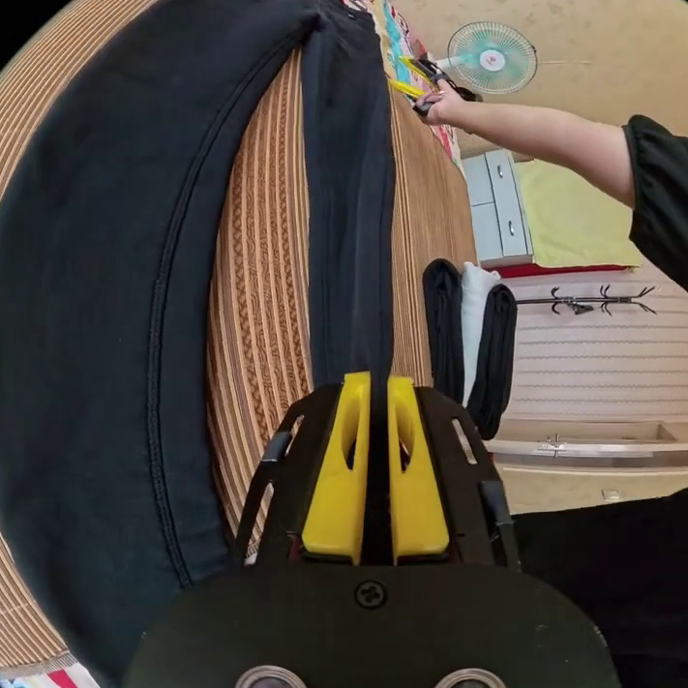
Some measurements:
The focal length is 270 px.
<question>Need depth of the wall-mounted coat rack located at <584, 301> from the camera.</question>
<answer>Approx. 6.1 ft</answer>
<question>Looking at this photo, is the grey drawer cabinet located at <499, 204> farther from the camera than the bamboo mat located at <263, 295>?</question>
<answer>Yes</answer>
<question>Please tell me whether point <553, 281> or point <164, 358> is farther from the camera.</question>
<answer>Point <553, 281></answer>
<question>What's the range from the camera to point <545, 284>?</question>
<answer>Approx. 7.0 ft</answer>
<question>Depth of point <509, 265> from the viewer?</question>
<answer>Approx. 7.0 ft</answer>
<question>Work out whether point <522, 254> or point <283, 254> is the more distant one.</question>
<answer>Point <522, 254></answer>
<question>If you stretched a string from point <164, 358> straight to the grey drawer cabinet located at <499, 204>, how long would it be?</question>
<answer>Approx. 8.4 ft</answer>
